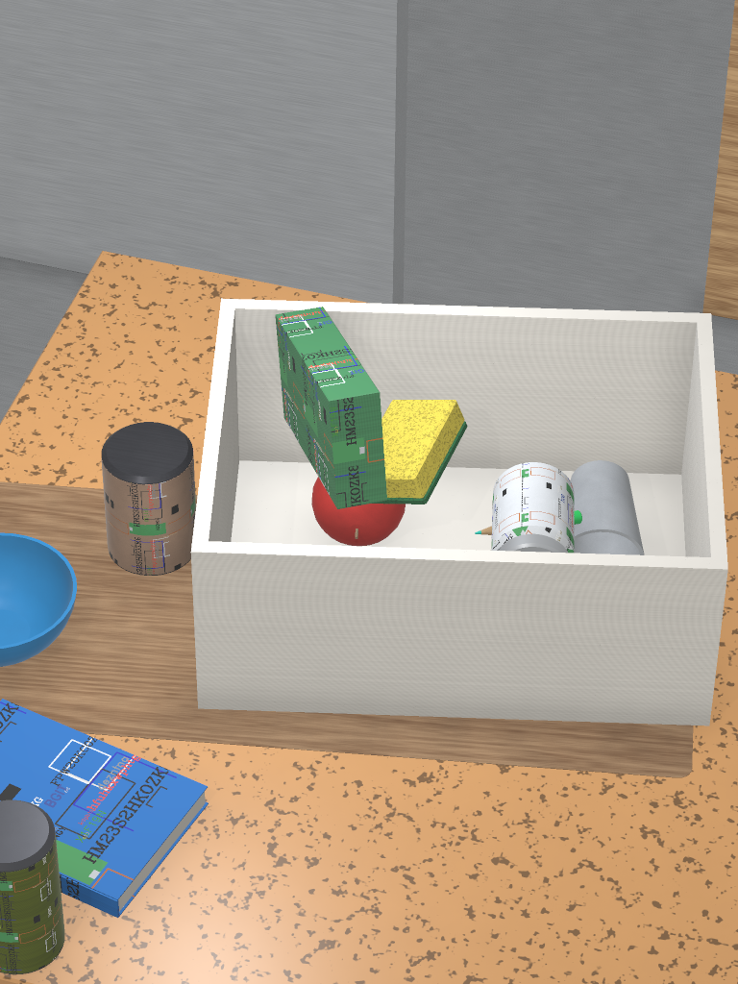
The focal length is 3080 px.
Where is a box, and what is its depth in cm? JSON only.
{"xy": [332, 407], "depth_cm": 235.3}
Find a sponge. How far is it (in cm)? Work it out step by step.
Position in the image: (418, 446)
Edges: (383, 448), (451, 455)
Size in pixels = sqrt((451 - 383)**2 + (455 - 448)**2) = 68 px
Real size ~ 5.6 cm
Depth = focal length * real size / size in pixels = 3080 * 5.6 / 68 = 253.6 cm
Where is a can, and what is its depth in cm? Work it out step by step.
Position in the image: (149, 498)
Edges: (146, 422), (152, 574)
Size in pixels = sqrt((152 - 146)**2 + (574 - 422)**2) = 152 px
Real size ~ 12.6 cm
Depth = focal length * real size / size in pixels = 3080 * 12.6 / 152 = 255.3 cm
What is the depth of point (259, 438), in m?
2.60
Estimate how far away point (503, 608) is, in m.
2.32
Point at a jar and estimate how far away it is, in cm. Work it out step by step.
Position in the image: (533, 510)
Edges: (493, 506), (573, 508)
Size in pixels = sqrt((573 - 493)**2 + (508 - 506)**2) = 80 px
Real size ~ 6.2 cm
Depth = focal length * real size / size in pixels = 3080 * 6.2 / 80 = 238.7 cm
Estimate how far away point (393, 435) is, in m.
2.48
